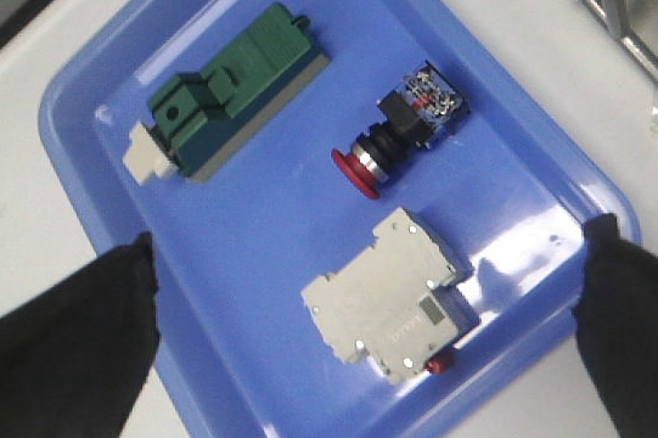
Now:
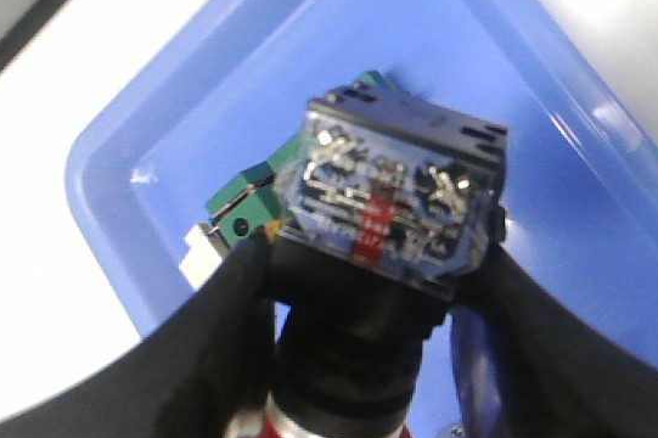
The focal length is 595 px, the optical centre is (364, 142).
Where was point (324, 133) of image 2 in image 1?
moved
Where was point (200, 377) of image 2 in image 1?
on the gripper
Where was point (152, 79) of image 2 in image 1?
[118, 29]
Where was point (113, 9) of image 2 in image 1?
out of view
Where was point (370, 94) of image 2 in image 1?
on the gripper
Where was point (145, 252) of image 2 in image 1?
[99, 169]
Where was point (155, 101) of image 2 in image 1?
[119, 46]
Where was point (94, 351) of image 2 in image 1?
[45, 276]
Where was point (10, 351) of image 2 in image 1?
out of view
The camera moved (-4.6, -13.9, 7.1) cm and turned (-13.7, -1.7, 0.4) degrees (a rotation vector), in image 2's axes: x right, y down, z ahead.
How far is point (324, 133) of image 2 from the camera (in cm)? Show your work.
In image 1: it moved, so can't triangulate
Estimated depth ~ 10.3 cm
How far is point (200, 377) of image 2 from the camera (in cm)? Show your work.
In image 1: it moves with the camera, so can't triangulate
Estimated depth ~ 7.1 cm
